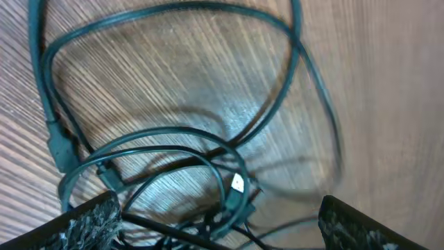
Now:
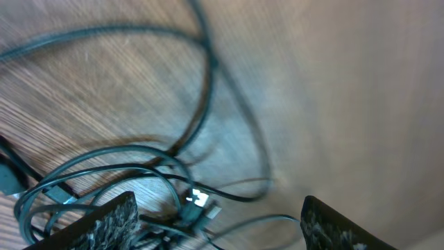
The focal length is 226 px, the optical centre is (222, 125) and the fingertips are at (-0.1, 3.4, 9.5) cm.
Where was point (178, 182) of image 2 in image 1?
[230, 176]
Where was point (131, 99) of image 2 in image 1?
[203, 80]
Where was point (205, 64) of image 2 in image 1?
[287, 48]
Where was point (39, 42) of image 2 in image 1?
[133, 13]
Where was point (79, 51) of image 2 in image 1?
[166, 24]
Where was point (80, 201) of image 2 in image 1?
[126, 188]
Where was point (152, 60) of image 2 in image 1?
[234, 39]
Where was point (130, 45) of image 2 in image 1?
[217, 21]
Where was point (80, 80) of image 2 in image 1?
[159, 55]
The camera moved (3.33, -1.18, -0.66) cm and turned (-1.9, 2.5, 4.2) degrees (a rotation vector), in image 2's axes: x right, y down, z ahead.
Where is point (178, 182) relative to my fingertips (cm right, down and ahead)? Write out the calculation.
In image 1: (230, 176)
Lens distortion: small
Without the rotation = (230, 176) rotated by (1.9, -2.5, -4.2) degrees = (224, 168)
Disparity in x = 224 - 178 = 46 px
Pixels from centre = 224 - 222 = 2 px
Depth = (focal length * move right - pixels from centre * move ahead) / disparity = (226 * 3.33 - 2 * (-0.66)) / 46 = (752.58 - (-1.32)) / 46 = 753.9 / 46 = 16.4 cm
Right of the camera = (x - centre x) * depth / focal length = (178 - 222) * 16.4 / 226 = -3.2 cm
Down from the camera = (y - centre y) * depth / focal length = (182 - 125) * 16.4 / 226 = 4.1 cm
From the fingertips = (right, down, depth) - fingertips = (-3.2, 4.1, 16.4) - (-0.1, 3.4, 9.5) = (-3.1, 0.7, 6.9) cm
Between the fingers? no
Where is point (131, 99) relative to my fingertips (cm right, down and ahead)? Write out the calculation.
In image 1: (203, 80)
Lens distortion: small
Without the rotation = (203, 80) rotated by (1.9, -2.5, -4.2) degrees = (189, 74)
Disparity in x = 189 - 131 = 58 px
Pixels from centre = 189 - 222 = -33 px
Depth = (focal length * move right - pixels from centre * move ahead) / disparity = (226 * 3.33 - (-33) * (-0.66)) / 58 = (752.58 - 21.78) / 58 = 730.8 / 58 = 12.6 cm
Right of the camera = (x - centre x) * depth / focal length = (131 - 222) * 12.6 / 226 = -5.1 cm
Down from the camera = (y - centre y) * depth / focal length = (99 - 125) * 12.6 / 226 = -1.4 cm
From the fingertips = (right, down, depth) - fingertips = (-5.1, -1.4, 12.6) - (-0.1, 3.4, 9.5) = (-5.0, -4.8, 3.1) cm
Between the fingers? no
